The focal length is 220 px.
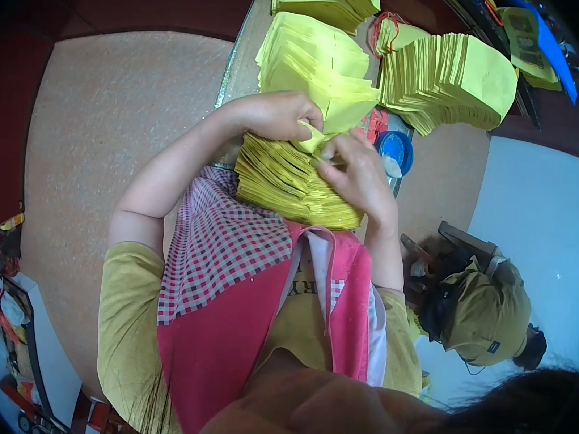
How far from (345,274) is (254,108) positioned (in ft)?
0.722

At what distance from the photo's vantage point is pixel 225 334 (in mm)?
156

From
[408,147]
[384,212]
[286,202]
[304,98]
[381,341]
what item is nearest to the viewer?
[381,341]

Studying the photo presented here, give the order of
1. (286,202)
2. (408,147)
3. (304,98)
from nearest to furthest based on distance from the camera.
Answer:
(304,98)
(286,202)
(408,147)

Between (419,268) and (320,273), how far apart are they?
4.224ft

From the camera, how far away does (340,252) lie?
0.917 ft

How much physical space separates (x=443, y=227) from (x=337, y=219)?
136.5 cm

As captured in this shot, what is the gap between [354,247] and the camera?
0.925 ft

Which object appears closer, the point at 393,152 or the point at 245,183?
the point at 245,183

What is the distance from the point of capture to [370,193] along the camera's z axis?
0.892ft

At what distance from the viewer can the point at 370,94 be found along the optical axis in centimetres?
30.7

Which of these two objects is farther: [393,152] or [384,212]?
[393,152]

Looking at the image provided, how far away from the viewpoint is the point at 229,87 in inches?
13.78

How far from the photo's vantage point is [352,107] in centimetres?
30.6

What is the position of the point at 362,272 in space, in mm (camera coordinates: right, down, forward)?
(86, 65, 246)

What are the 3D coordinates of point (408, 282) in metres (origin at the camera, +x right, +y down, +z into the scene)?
(0.797, 0.430, 1.283)

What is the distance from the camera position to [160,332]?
153 millimetres

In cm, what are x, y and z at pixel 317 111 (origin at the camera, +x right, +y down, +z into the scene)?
(3.8, -14.0, 26.8)

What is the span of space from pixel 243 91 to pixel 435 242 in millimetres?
1588

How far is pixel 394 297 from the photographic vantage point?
0.316 m

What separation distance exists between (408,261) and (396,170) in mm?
1026

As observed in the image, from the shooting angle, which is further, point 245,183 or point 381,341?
point 245,183

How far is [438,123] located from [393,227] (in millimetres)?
345
